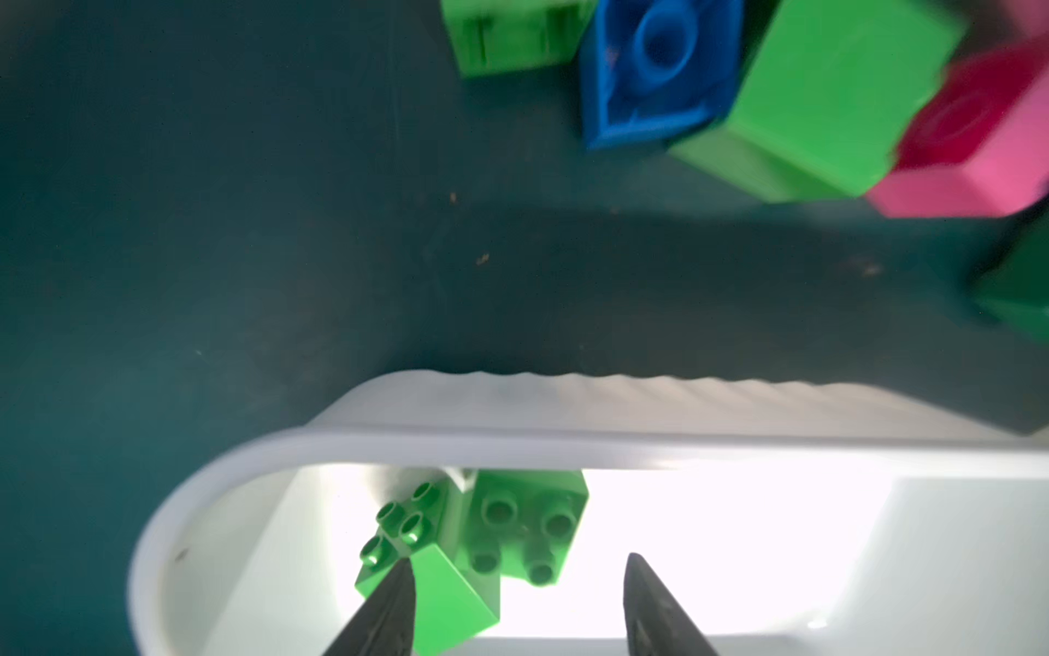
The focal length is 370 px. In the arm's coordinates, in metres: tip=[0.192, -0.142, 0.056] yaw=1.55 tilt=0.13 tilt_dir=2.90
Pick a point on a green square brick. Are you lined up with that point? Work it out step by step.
Green square brick: pixel (847, 62)
Where the gripper would land: (515, 538)
Gap right in the image ≈ 0.071 m
Gap up in the image ≈ 0.106 m
Image right, in the arm's axes = (cos(yaw), sin(yaw)) = (cos(1.55), sin(1.55)) = (0.021, 1.000)
Image up, in the arm's axes = (-sin(yaw), cos(yaw)) = (-1.000, 0.021)
Move = gap right · image right + gap up · image up = 0.071 · (0.021, 1.000) + 0.106 · (-1.000, 0.021) = (-0.105, 0.073) m
Target = tip + move = (0.192, -0.142) + (-0.105, 0.073) = (0.087, -0.069) m
Length of the move = √((-0.105)² + 0.073²) = 0.128 m
Lined up (within 0.02 m)? 0.128 ≥ 0.02, so no
